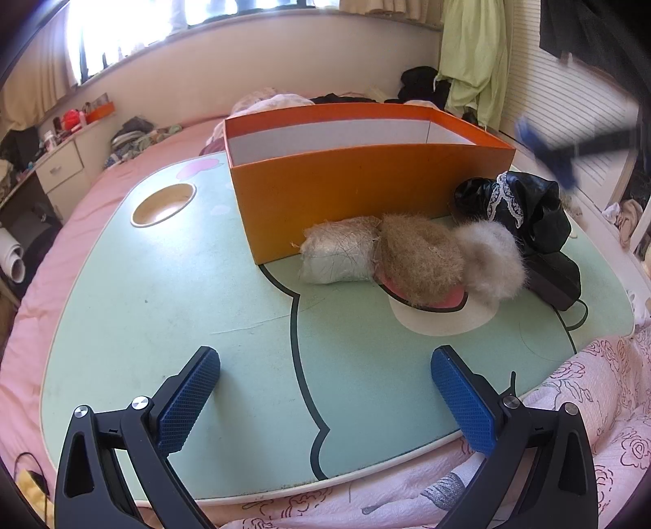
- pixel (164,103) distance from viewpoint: 34.0 inches
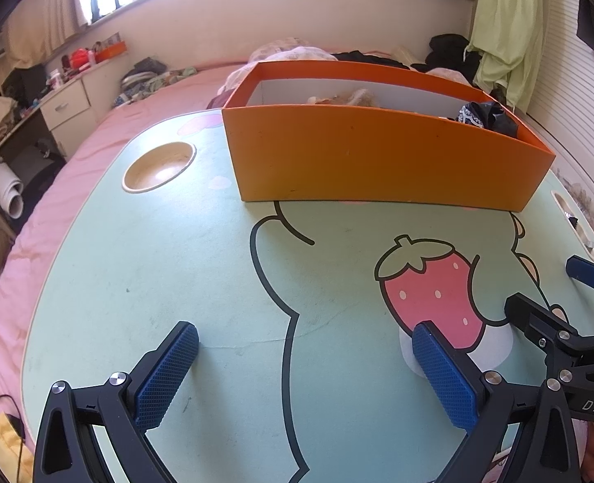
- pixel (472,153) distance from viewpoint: 4.8 inches
